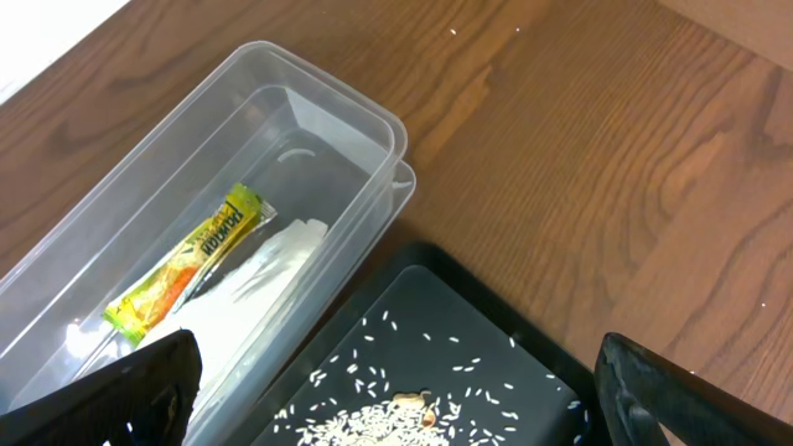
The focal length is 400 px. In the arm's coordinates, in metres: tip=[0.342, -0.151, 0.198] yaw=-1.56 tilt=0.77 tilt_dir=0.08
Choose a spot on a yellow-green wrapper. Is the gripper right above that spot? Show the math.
Yellow-green wrapper: at (186, 268)
Going straight down, the gripper lands at: (411, 365)
Error right in the picture ≈ -0.161 m
Error up in the picture ≈ 0.065 m
Picture right, in the arm's axes = (cos(yaw), sin(yaw)) = (cos(-1.56), sin(-1.56)) = (0.011, -1.000)
Picture up, in the arm's axes = (-sin(yaw), cos(yaw)) = (1.000, 0.011)
Move = error right × picture right + error up × picture up = -0.161 × (0.011, -1.000) + 0.065 × (1.000, 0.011) = (0.063, 0.162) m
New position = tip + move = (0.342, -0.151) + (0.063, 0.162) = (0.405, 0.011) m
Distance to move = √(0.063² + 0.162²) = 0.174 m
Lined up (within 0.02 m)? 0.174 ≥ 0.02, so no
